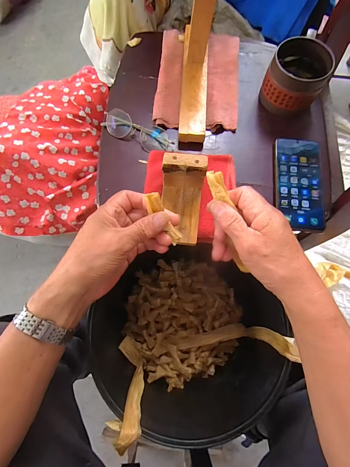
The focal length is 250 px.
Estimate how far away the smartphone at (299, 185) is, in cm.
40.2
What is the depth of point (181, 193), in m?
0.314
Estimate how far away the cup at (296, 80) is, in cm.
42.1
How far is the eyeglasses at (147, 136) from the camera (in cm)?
42.5
